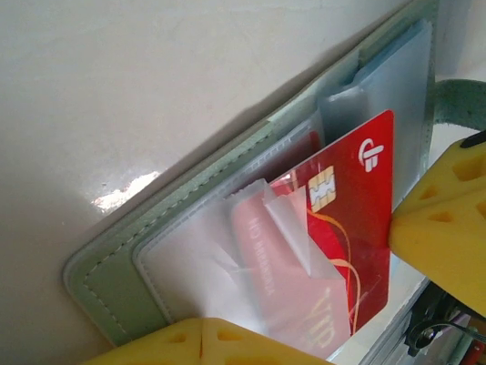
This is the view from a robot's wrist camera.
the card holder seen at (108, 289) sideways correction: Left: 19 millimetres
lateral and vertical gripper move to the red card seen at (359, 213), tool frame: Right: 46 millimetres, up: 24 millimetres
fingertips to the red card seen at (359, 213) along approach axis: 23 millimetres
